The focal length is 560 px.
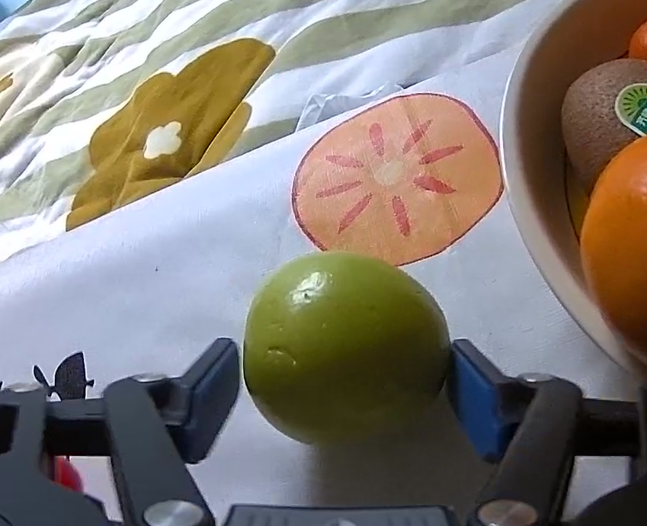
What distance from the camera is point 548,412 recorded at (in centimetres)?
8.3

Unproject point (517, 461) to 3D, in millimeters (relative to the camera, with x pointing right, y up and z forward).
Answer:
(26, -27, 70)

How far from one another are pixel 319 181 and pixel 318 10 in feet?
1.501

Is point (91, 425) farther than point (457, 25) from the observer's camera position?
No

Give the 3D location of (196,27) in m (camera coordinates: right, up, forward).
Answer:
(-0.166, 0.302, 0.676)

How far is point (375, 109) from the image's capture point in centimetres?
24.2

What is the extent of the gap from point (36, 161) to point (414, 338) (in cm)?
72.3

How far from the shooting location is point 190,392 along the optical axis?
0.338ft

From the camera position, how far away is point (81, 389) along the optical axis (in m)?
0.216

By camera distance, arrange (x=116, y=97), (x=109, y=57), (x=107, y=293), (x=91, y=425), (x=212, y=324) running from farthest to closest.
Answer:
(x=109, y=57), (x=116, y=97), (x=107, y=293), (x=212, y=324), (x=91, y=425)

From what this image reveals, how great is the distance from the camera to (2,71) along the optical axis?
86.0cm

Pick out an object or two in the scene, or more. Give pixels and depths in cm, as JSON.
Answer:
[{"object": "cream oval fruit bowl", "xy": [533, 206], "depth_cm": 14.8}, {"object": "round green apple", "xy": [344, 347], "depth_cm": 11.9}]

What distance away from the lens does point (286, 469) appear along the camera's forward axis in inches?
6.74

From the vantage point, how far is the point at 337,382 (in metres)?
0.120

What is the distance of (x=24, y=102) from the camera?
789 mm

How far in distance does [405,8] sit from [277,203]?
42.8 cm

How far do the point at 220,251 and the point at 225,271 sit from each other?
0.41 inches

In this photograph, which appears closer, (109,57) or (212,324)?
(212,324)
